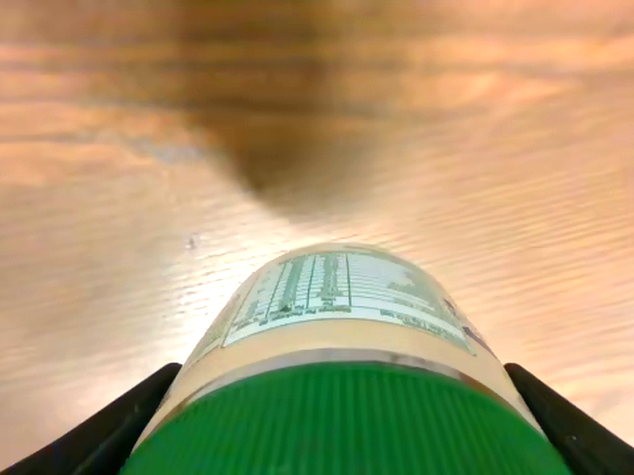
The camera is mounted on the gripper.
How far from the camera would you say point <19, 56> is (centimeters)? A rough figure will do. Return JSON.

{"answer_cm": 17}

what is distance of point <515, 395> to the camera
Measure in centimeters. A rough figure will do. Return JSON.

{"answer_cm": 7}

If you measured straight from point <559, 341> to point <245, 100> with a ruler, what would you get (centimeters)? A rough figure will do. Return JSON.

{"answer_cm": 21}

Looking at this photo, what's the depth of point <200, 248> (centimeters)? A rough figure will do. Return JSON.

{"answer_cm": 19}

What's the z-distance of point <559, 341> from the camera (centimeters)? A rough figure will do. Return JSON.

{"answer_cm": 24}

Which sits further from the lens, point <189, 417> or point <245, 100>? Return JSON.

{"answer": "point <245, 100>"}

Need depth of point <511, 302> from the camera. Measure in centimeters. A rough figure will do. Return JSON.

{"answer_cm": 23}

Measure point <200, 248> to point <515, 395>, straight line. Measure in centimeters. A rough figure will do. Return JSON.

{"answer_cm": 15}

